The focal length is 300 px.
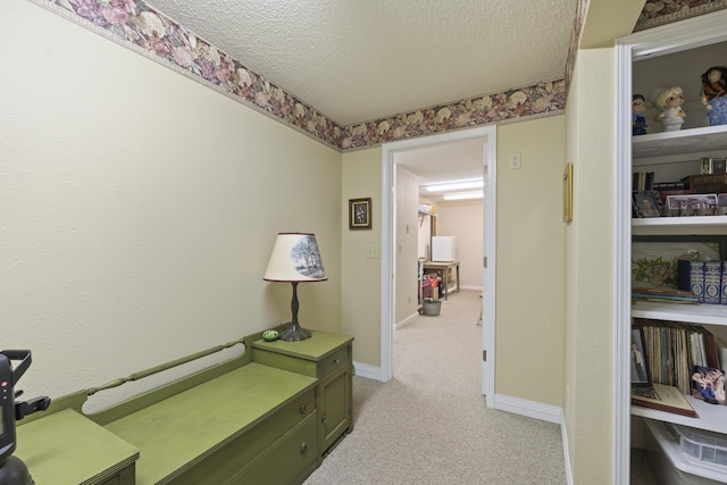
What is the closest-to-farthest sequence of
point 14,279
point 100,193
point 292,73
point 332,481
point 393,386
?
point 14,279, point 100,193, point 332,481, point 292,73, point 393,386

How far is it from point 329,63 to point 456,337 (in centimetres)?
337

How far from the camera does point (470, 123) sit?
2303mm

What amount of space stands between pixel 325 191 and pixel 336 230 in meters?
0.38

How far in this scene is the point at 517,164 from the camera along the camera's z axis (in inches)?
84.4

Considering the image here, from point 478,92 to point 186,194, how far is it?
208 cm

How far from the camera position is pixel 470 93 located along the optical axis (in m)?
2.21

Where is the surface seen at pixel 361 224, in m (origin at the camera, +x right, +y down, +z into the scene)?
(-0.02, -0.17, 2.72)

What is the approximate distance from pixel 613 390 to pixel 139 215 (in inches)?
86.3

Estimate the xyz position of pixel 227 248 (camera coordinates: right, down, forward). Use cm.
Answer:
(-80, 3, 175)

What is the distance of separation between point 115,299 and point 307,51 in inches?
63.2

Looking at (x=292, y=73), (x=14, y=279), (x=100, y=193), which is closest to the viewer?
(x=14, y=279)

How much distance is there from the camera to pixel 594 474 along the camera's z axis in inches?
49.6

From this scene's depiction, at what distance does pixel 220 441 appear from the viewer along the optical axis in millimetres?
1112

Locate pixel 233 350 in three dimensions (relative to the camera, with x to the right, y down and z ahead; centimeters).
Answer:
(-78, 65, 178)

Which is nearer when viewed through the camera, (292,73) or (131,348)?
(131,348)

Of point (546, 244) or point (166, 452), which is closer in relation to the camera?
point (166, 452)

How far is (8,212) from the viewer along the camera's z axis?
102 centimetres

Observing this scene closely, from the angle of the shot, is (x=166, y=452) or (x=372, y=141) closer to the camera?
(x=166, y=452)

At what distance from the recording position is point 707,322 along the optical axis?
115 centimetres

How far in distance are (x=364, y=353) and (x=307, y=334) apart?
1014mm

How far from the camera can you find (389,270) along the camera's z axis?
2.64 m

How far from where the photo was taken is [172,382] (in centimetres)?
146
